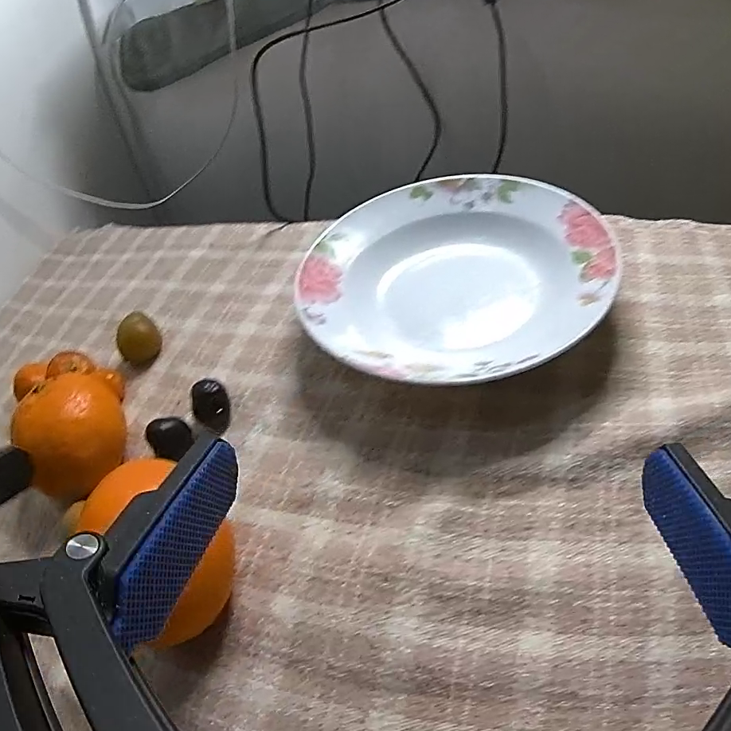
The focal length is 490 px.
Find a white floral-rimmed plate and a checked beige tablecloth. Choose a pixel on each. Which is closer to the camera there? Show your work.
White floral-rimmed plate: at (592, 256), depth ≈ 25.8 cm
Checked beige tablecloth: at (513, 599), depth ≈ 15.4 cm
Comparison: 15.4 < 25.8
Closer to the camera: checked beige tablecloth
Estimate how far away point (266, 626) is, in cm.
15.2
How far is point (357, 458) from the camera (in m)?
0.214
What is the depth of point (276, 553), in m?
0.179
